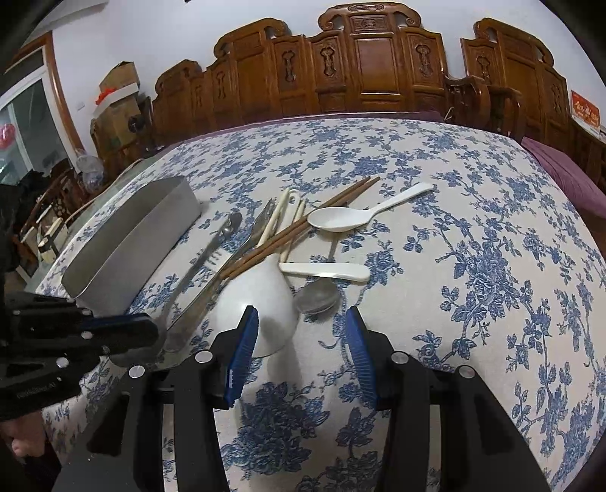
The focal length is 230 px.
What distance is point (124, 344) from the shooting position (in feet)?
0.33

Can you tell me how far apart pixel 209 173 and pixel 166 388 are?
40.7cm

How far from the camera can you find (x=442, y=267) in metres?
0.16

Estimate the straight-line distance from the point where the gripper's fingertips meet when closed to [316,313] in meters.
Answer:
0.01

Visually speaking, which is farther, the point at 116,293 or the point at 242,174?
the point at 242,174

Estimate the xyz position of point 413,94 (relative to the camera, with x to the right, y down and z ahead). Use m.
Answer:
(0.528, -0.760, 0.813)

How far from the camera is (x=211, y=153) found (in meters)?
0.50

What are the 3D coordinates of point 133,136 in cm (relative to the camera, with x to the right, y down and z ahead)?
(-136.8, -96.4, 134.3)

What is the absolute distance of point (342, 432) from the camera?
0.322 feet

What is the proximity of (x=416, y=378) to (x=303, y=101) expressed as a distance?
4.264 feet

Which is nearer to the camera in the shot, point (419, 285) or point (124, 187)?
point (419, 285)

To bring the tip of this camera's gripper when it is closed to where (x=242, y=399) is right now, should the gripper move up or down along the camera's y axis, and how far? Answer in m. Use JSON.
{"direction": "down", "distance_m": 0.053}

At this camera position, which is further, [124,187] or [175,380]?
[124,187]

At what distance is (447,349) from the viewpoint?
0.12 m

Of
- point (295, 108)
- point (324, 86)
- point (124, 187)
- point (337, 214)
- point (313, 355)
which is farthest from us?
point (295, 108)

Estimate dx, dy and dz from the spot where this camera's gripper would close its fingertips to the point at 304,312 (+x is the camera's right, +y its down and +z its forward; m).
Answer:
(0.001, -0.001, 0.011)

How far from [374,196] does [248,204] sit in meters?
0.15

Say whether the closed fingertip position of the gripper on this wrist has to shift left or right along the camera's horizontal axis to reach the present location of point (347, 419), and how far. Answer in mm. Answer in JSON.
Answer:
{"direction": "right", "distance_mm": 24}

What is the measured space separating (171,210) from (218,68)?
4.824 feet

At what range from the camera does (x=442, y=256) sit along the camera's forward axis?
6.52 inches

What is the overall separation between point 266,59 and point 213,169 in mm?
1094

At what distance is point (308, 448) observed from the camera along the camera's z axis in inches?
3.72

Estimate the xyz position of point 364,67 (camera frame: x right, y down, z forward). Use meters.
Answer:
(0.306, -0.916, 0.830)

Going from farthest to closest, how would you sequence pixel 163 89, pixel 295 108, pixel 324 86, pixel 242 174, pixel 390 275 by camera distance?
pixel 163 89 > pixel 295 108 > pixel 324 86 > pixel 242 174 > pixel 390 275

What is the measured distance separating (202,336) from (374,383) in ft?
0.45

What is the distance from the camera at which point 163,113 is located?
1.40 meters

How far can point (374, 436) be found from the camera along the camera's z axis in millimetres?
93
